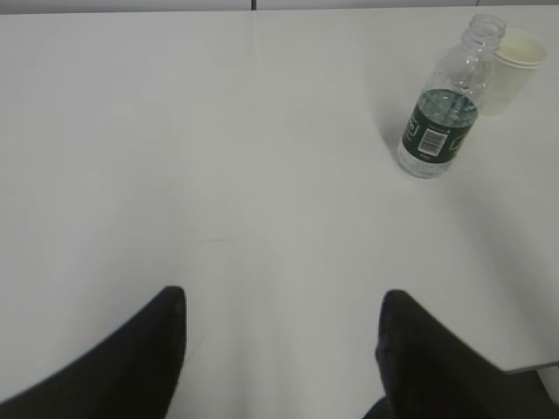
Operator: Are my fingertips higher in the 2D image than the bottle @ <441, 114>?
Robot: no
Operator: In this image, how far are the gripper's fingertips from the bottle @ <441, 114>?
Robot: 334 mm
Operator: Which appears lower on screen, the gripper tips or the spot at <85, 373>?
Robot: the spot at <85, 373>
